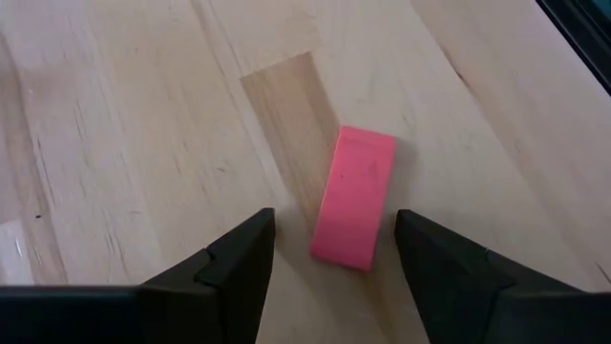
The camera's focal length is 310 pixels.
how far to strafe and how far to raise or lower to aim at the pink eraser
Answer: That's 0.6 cm right and 1.2 cm up.
